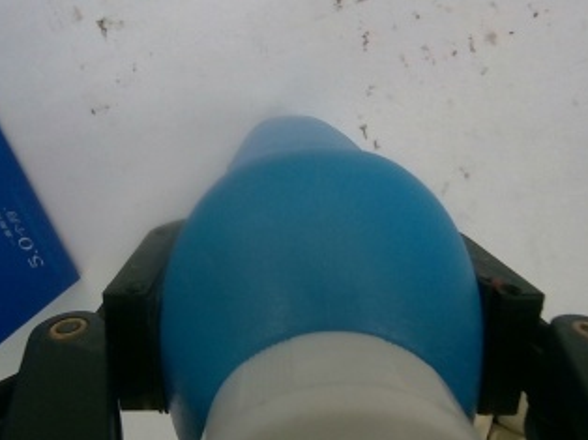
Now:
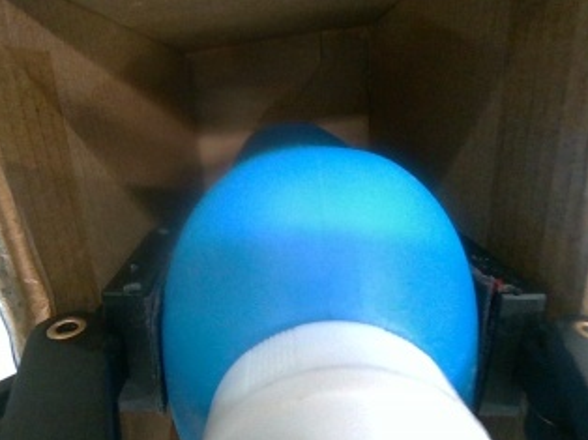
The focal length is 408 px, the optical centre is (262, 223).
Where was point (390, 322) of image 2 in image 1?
moved
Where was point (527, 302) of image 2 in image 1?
on the gripper
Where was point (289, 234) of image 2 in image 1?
moved
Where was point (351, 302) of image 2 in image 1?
moved
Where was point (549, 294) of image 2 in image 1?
on the gripper
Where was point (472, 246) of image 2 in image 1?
on the gripper
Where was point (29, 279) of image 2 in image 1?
out of view
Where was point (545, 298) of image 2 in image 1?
on the gripper
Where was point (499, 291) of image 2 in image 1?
on the gripper
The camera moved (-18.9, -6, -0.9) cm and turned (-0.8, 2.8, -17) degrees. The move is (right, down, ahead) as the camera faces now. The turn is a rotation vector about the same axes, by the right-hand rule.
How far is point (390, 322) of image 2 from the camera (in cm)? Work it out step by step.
Same point in image 1: it moved, so can't triangulate
Depth by eye: about 6.3 cm
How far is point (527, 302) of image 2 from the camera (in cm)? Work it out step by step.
Same point in image 1: it moves with the camera, so can't triangulate
Depth by eye: about 6.6 cm
